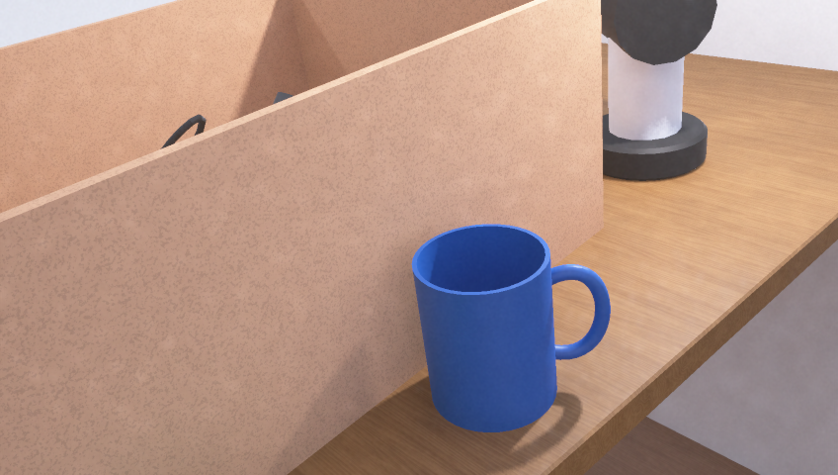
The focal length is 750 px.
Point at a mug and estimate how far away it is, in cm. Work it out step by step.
Pixel: (496, 330)
Opposite edges: (501, 224), (532, 422)
Size in pixels = √((532 - 501)² + (422 - 224)²) = 200 px
Actual size ≈ 12.8 cm
Distance = focal length × actual size / size in pixels = 750 × 12.8 / 200 = 48.0 cm
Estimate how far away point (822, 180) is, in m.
0.714
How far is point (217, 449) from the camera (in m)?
0.422
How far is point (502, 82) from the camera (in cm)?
52.7
